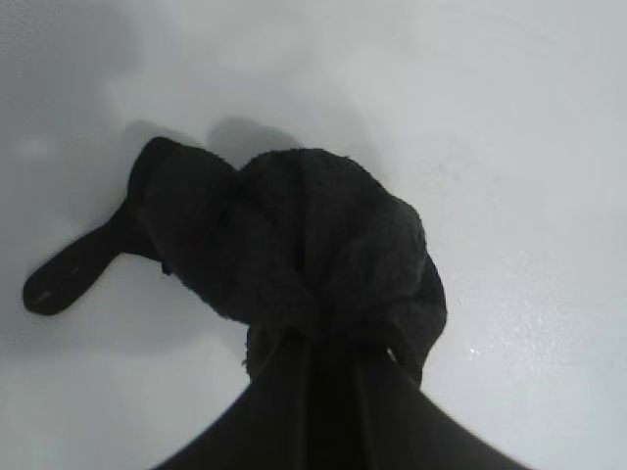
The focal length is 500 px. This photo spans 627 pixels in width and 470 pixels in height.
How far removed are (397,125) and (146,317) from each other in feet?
0.422

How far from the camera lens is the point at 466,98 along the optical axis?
21.3 cm

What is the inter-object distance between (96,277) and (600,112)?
21.6cm

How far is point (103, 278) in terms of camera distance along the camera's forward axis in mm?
200

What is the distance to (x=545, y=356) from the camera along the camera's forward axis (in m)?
0.213

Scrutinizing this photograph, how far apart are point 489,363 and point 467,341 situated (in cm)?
1.3

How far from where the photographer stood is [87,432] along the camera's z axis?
20.2cm

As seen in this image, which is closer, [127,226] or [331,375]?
[331,375]

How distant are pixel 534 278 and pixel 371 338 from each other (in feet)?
0.446

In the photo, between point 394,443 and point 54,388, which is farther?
point 54,388

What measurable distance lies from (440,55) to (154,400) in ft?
0.606

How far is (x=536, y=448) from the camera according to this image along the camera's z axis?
21.2 centimetres

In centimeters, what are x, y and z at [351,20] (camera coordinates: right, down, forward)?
(1.4, -8.5, 21.1)

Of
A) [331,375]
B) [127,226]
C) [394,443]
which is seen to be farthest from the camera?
[127,226]

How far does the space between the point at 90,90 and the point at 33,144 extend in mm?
30

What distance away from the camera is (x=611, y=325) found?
21.5 centimetres

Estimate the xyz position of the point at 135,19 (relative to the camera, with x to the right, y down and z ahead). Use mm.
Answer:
(-72, -82, 201)

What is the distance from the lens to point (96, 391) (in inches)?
7.95

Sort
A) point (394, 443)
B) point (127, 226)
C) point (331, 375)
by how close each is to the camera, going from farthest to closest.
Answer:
point (127, 226), point (331, 375), point (394, 443)

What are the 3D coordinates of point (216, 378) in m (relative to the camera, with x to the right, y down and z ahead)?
(-0.041, 0.062, 0.203)

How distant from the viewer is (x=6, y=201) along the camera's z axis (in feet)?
0.644

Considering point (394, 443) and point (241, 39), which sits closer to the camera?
point (394, 443)

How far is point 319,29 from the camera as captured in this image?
0.210 meters
